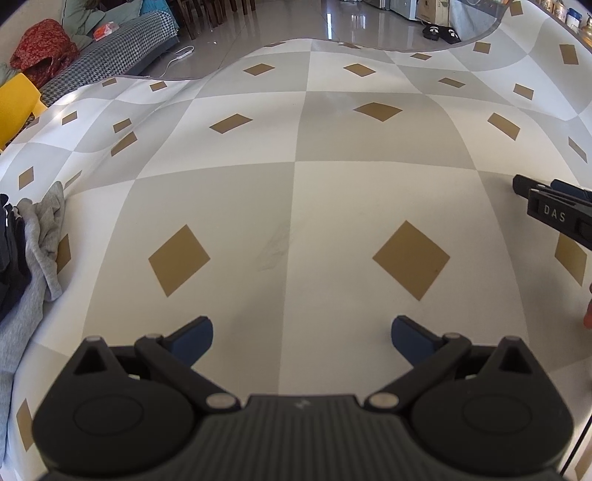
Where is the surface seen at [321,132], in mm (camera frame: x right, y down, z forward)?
(20, -122, 255)

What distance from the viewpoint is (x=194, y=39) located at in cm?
152.2

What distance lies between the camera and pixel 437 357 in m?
0.077

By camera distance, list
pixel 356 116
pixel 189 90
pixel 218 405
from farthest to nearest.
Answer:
pixel 189 90 → pixel 356 116 → pixel 218 405

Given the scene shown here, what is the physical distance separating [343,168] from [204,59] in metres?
1.512

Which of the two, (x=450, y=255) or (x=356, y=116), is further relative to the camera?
(x=356, y=116)

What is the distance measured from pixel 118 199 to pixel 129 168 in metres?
0.054

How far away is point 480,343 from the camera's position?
14.6cm

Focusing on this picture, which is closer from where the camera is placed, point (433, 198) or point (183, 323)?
point (183, 323)

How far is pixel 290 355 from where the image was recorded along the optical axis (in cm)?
15.8

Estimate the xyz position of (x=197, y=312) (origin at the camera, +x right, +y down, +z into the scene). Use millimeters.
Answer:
(-72, 39, 176)

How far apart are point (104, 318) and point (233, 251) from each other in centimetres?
12.5

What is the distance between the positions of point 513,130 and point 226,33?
2105 mm

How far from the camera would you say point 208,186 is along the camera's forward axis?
0.232m

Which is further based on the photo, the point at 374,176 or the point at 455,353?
the point at 374,176

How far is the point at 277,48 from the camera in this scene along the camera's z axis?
1.523 feet

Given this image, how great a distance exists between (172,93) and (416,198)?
0.652 m

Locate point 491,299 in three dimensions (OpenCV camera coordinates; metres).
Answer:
(0.133, 0.031, 0.159)

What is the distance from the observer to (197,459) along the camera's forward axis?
3.9 centimetres

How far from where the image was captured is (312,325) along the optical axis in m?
0.166

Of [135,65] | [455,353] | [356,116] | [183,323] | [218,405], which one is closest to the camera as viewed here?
[218,405]

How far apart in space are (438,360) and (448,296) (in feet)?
0.344

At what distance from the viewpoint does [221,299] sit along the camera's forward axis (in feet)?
0.588
